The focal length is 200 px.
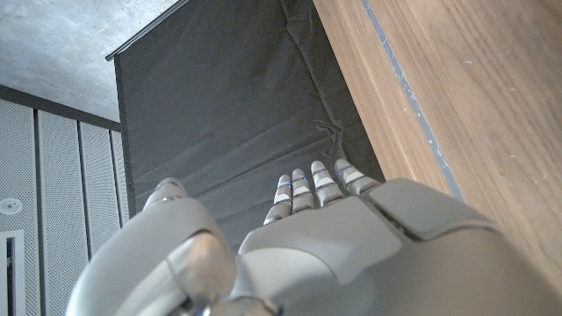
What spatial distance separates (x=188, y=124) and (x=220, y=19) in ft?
1.273

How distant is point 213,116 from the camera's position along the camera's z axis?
0.676m

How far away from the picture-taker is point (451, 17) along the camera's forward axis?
173mm

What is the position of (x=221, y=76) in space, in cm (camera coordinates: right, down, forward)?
(-19.6, -28.3, 69.5)

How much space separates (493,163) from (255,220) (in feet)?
1.617

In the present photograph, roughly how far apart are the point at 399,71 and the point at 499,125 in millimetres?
148

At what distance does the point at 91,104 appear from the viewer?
1.218 metres

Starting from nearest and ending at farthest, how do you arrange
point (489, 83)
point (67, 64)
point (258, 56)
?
point (489, 83), point (258, 56), point (67, 64)

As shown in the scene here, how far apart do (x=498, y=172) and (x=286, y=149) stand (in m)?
0.437

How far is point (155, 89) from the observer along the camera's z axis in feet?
2.564

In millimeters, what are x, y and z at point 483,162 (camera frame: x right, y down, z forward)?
(202, 0, 192)

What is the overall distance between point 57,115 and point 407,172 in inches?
66.54

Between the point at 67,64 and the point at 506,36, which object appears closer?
the point at 506,36

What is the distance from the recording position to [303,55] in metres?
0.614

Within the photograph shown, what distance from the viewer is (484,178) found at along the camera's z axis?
197mm

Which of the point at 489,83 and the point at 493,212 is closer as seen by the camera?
the point at 489,83

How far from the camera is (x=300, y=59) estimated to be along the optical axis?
615mm

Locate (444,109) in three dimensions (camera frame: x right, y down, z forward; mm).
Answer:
(188, -56, 219)

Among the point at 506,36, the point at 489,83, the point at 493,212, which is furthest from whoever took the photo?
the point at 493,212

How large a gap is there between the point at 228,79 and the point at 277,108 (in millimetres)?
216

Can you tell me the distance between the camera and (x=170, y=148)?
707 mm

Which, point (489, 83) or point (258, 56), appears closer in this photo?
point (489, 83)

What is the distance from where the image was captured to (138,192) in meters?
0.714
